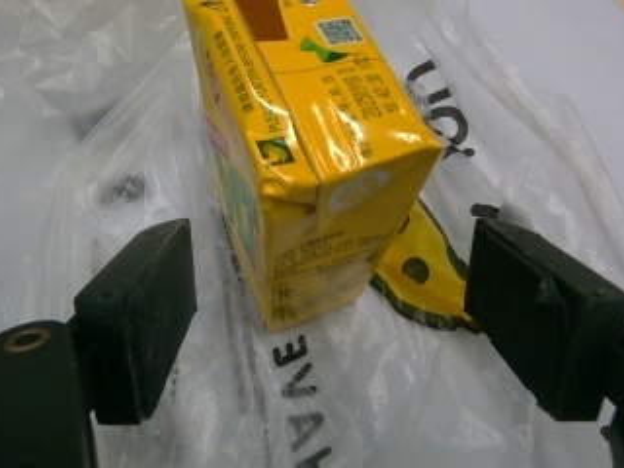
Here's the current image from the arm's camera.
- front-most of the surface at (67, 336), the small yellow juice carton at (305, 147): the surface at (67, 336)
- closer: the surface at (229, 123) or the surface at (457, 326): the surface at (229, 123)
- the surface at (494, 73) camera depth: 17.0 cm
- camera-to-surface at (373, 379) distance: 16.7 cm
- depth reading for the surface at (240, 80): 9.1 cm
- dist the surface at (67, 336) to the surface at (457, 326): 15.3 cm
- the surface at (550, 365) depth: 7.4 cm
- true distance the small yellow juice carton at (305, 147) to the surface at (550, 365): 6.0 cm
